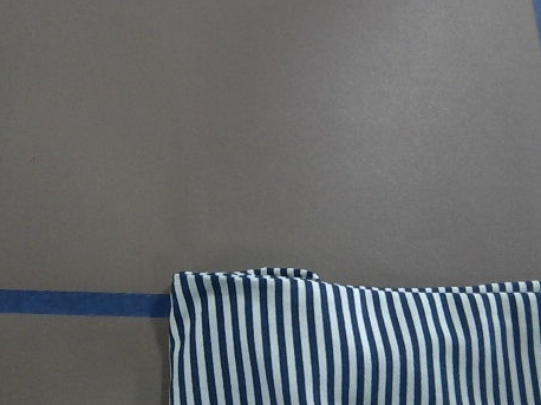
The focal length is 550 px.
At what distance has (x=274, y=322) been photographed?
23.3 cm

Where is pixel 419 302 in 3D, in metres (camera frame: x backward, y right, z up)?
(-0.245, 0.065, -0.044)

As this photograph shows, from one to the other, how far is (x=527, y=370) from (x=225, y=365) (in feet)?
0.43

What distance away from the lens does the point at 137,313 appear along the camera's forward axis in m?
0.24

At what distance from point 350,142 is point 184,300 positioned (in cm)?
11.1

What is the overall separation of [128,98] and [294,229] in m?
0.10

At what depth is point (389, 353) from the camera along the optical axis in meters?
0.23

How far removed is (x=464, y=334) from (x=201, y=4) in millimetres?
205

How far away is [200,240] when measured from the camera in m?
0.25

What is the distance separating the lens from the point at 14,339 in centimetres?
22.7

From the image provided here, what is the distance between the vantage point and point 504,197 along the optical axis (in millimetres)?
274

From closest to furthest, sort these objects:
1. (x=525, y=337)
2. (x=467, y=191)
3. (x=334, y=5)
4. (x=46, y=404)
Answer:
(x=46, y=404) < (x=525, y=337) < (x=467, y=191) < (x=334, y=5)

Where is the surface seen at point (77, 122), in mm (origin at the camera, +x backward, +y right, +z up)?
(-258, -92, 38)

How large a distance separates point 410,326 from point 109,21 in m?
0.21

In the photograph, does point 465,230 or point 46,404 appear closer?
point 46,404

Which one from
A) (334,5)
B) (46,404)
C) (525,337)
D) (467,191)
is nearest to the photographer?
(46,404)

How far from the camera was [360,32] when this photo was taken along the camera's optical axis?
291 millimetres

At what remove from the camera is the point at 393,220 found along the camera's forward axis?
264 mm

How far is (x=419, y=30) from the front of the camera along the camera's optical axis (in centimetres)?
29.6

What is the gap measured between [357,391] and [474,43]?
0.19 m

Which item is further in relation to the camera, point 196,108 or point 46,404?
point 196,108

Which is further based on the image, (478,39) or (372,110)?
(478,39)

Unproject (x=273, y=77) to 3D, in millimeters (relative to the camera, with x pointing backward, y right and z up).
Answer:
(-278, 1, 63)
